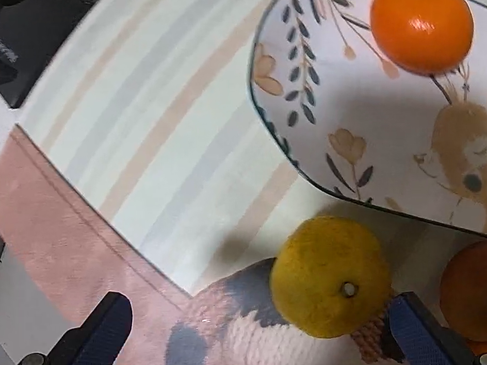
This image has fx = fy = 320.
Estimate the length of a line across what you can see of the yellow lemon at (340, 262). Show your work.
Physical span ≈ 5.4 cm
Edge pixels: (302, 330), (362, 225)
Span in the image = √((362 - 302)² + (330 - 225)²) = 121 px
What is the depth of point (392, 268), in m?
0.17
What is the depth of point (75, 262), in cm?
19.6
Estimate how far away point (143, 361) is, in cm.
18.4
